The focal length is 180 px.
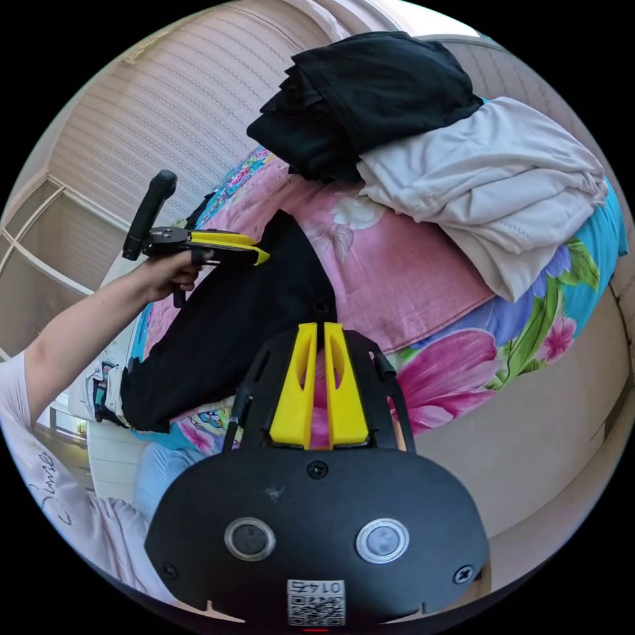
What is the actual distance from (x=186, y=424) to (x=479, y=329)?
56.1cm

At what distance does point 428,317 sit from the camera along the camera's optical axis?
0.147 m

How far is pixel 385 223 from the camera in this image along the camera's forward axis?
0.190m

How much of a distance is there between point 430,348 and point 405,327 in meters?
0.031

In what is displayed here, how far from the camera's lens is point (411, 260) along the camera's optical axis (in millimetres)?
163

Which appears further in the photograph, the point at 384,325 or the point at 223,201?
the point at 223,201

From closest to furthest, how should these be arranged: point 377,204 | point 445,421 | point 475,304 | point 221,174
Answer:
1. point 475,304
2. point 445,421
3. point 377,204
4. point 221,174

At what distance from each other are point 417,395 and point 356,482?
15.0cm

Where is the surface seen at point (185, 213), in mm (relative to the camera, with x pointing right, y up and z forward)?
(-1636, 1376, 1713)

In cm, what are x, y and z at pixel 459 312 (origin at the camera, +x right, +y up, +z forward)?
(12.2, 1.1, 13.1)

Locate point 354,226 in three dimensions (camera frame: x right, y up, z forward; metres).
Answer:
(0.048, 0.125, 0.215)

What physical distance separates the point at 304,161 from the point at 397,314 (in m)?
0.237

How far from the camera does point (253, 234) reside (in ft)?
1.226

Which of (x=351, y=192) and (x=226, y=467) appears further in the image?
(x=351, y=192)

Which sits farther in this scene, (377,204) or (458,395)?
(377,204)

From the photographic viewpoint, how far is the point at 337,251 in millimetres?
217

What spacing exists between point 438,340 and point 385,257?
0.099 meters

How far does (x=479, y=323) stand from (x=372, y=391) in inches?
5.22

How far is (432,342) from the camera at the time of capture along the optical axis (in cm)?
14.5

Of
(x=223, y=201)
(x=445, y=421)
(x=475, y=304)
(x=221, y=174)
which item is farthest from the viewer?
(x=221, y=174)

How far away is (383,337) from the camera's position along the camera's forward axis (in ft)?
0.548

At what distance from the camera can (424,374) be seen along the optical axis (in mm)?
151

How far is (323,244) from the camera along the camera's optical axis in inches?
9.26
